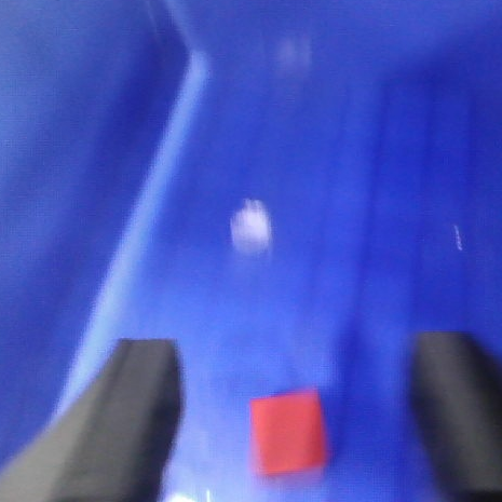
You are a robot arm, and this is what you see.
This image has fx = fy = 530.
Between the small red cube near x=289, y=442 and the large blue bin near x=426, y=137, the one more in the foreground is the small red cube.
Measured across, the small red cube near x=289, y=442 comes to 4.0 centimetres.
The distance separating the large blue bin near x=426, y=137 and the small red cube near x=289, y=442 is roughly 24.1 centimetres.
